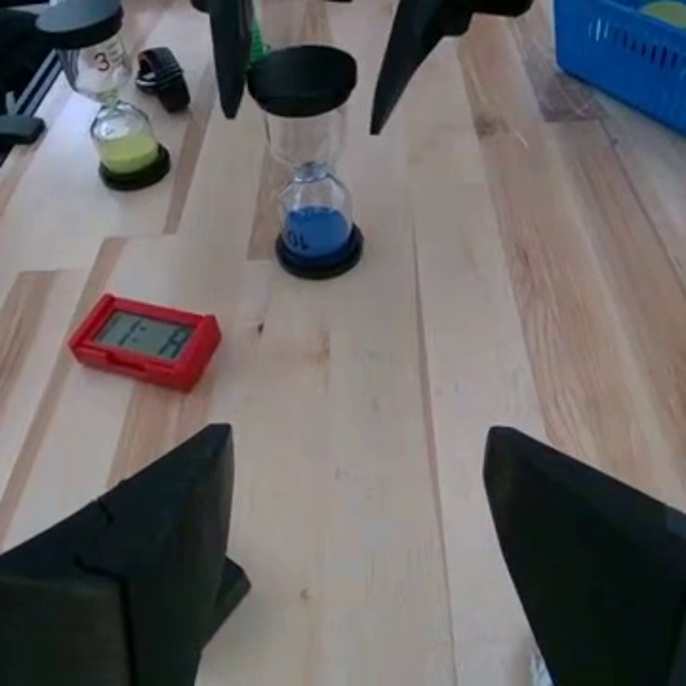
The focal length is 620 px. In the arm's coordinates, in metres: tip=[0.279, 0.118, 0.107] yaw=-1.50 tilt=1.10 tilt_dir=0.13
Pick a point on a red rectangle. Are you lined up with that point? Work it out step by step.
Red rectangle: at (143, 340)
Going straight down, the gripper lands at: (379, 658)
Offset right in the picture ≈ -0.097 m
Offset up in the picture ≈ 0.138 m
Picture right, in the arm's axes = (cos(yaw), sin(yaw)) = (cos(-1.50), sin(-1.50)) = (0.071, -0.997)
Picture up, in the arm's axes = (-sin(yaw), cos(yaw)) = (0.997, 0.071)
Move = offset right · picture right + offset up · picture up = -0.097 · (0.071, -0.997) + 0.138 · (0.997, 0.071) = (0.131, 0.107) m
New position = tip + move = (0.279, 0.118) + (0.131, 0.107) = (0.410, 0.225) m
Distance to move = √(0.131² + 0.107²) = 0.169 m
Lined up (within 0.02 m)? 0.169 ≥ 0.02, so no
